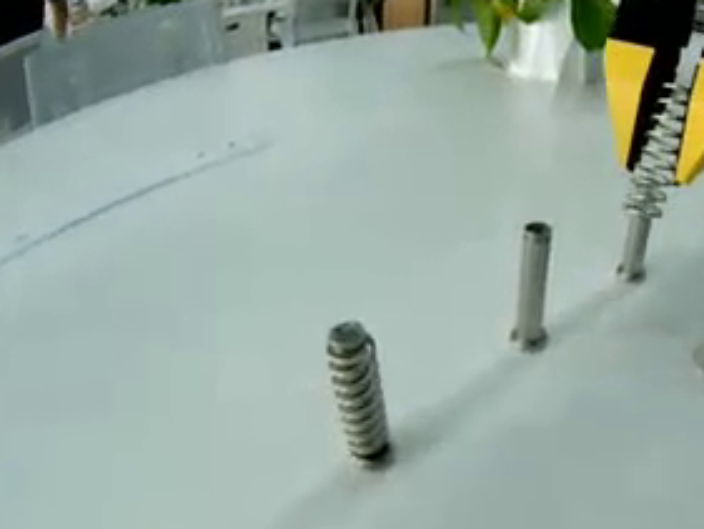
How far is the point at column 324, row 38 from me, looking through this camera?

~306.7 cm.

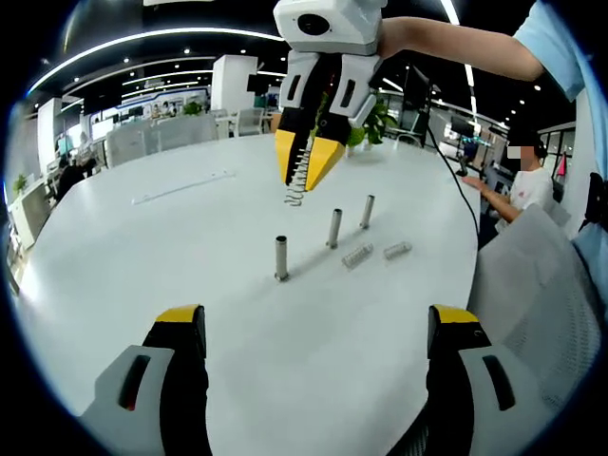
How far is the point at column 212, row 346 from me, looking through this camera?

~14.4 cm.

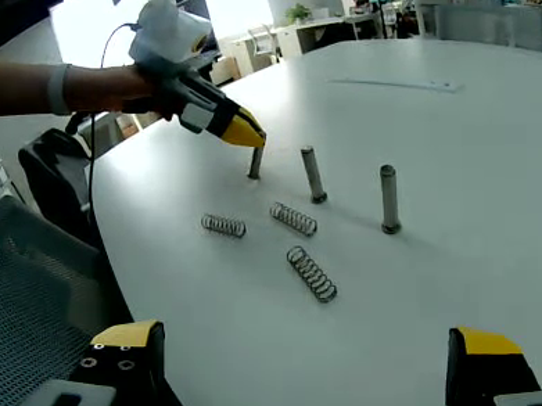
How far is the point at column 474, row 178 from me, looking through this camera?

~23.4 cm.

